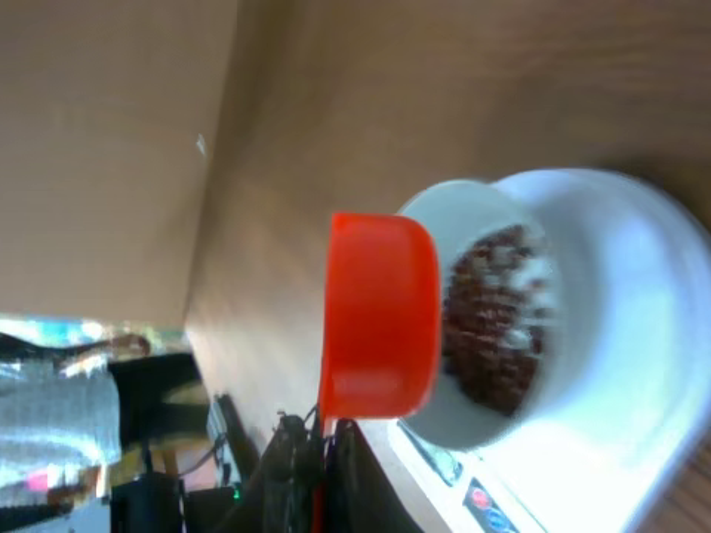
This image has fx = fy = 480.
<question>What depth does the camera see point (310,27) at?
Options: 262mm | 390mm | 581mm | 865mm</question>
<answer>581mm</answer>
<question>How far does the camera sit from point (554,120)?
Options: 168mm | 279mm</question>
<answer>279mm</answer>
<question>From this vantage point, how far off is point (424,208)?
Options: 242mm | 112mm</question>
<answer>242mm</answer>
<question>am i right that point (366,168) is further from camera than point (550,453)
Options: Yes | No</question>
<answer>Yes</answer>
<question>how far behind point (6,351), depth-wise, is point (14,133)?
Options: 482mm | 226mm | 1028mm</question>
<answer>482mm</answer>
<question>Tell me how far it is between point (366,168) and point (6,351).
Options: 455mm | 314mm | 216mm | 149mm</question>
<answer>314mm</answer>
